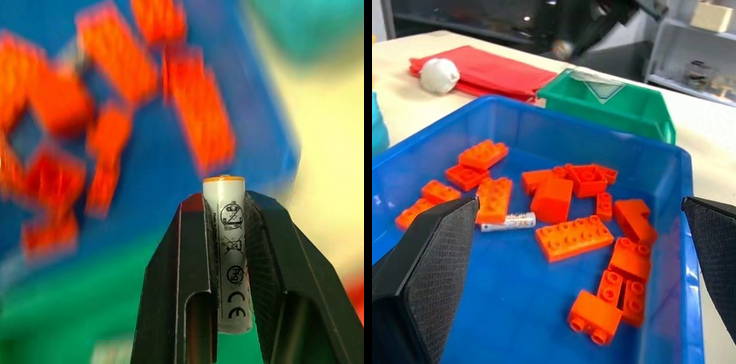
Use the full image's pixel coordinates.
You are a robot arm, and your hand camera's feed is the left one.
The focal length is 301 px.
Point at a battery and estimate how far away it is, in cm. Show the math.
Pixel: (229, 254)
Edges: (223, 175), (237, 333)
Size in pixels = √((237 − 223)² + (333 − 175)²) = 159 px
True size ≈ 4.7 cm
Distance = focal length × true size ÷ size in pixels = 301 × 4.7 ÷ 159 = 8.9 cm
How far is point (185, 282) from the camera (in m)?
0.06
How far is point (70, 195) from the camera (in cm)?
18.5
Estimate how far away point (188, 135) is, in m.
0.22
